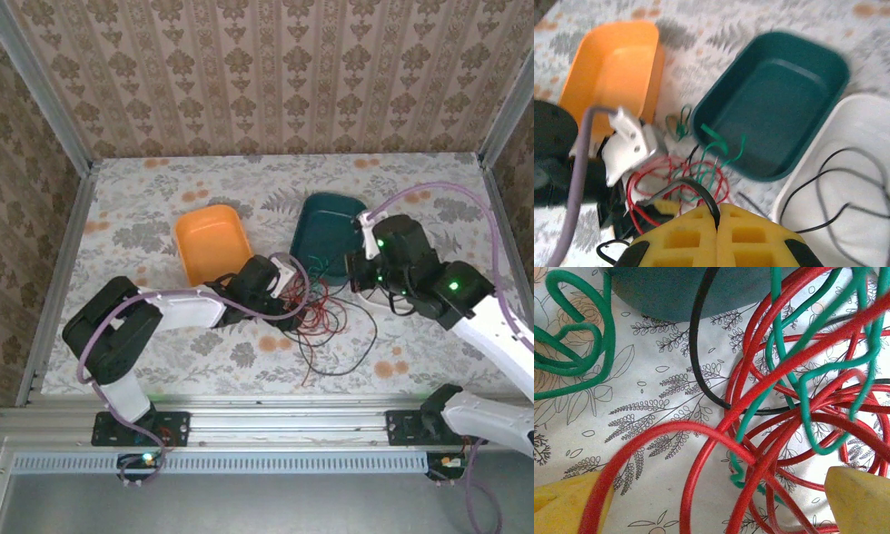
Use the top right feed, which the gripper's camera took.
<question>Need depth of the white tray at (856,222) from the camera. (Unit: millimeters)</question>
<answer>295 millimeters.</answer>
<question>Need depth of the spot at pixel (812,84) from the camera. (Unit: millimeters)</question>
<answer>382 millimeters.</answer>
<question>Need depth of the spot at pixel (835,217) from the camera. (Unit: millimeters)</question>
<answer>300 millimeters.</answer>
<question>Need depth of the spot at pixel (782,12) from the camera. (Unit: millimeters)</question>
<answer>463 millimeters.</answer>
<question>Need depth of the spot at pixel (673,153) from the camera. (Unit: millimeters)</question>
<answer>375 millimeters.</answer>
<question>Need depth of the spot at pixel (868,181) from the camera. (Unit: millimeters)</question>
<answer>311 millimeters.</answer>
